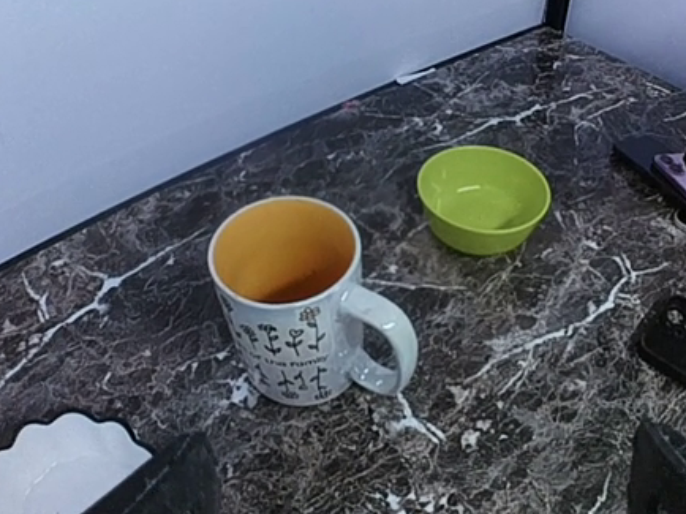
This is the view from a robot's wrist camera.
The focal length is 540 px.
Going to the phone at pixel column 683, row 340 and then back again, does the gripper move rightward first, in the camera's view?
yes
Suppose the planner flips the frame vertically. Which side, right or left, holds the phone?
right
